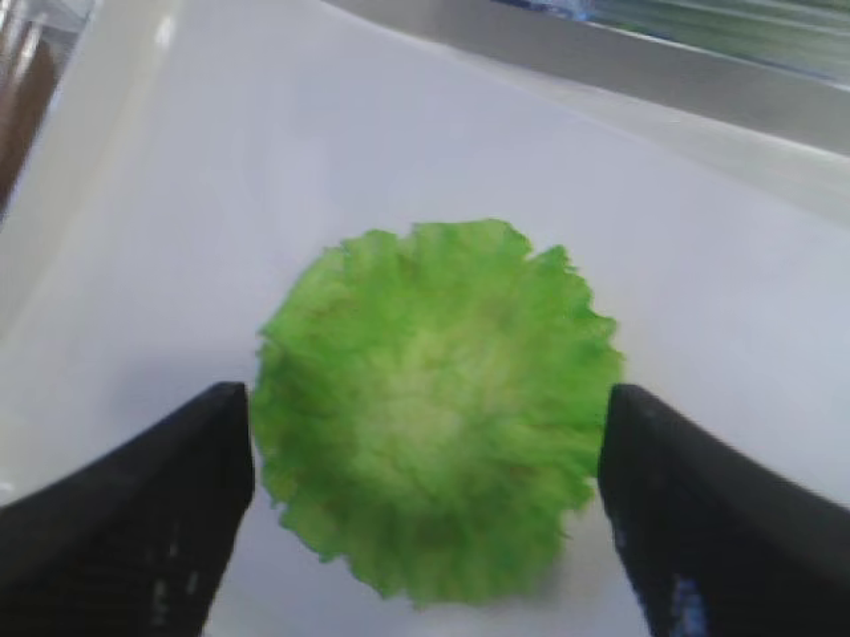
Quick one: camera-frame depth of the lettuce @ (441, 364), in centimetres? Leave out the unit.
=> 19.9
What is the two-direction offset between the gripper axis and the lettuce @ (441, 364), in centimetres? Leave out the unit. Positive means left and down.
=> [-0.5, 2.4]
